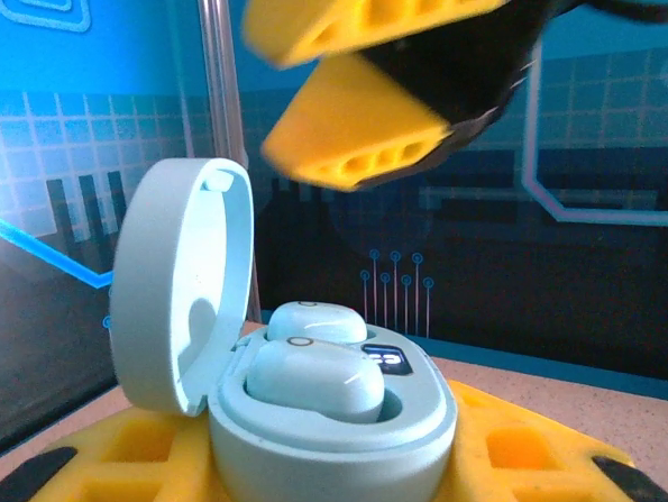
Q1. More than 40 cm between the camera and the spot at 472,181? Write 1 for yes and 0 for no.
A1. 1

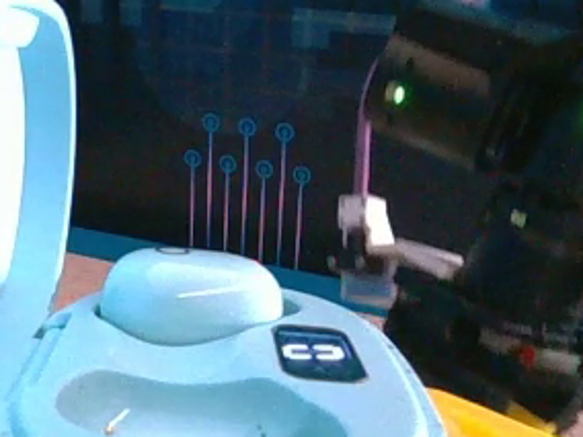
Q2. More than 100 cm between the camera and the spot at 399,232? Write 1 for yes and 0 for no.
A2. 0

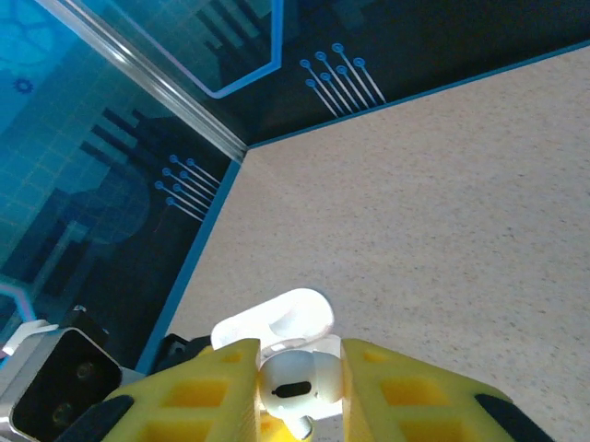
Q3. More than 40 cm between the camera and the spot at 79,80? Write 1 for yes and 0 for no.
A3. 1

